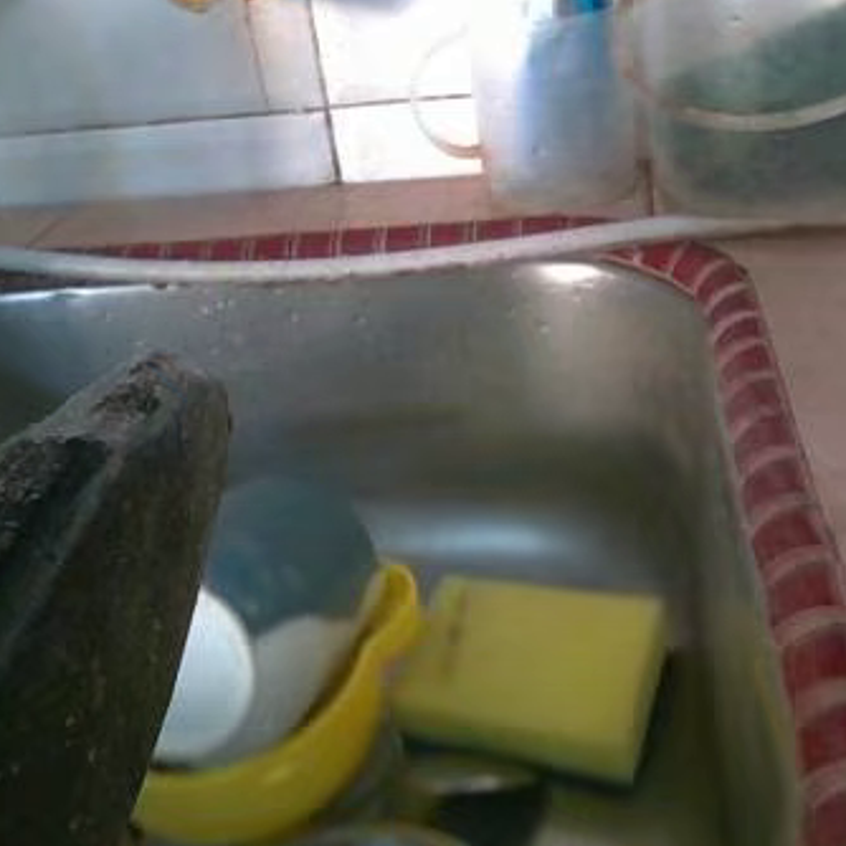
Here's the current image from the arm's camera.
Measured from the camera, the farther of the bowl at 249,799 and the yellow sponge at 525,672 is the yellow sponge.
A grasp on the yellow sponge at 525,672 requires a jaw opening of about 8.6 centimetres.
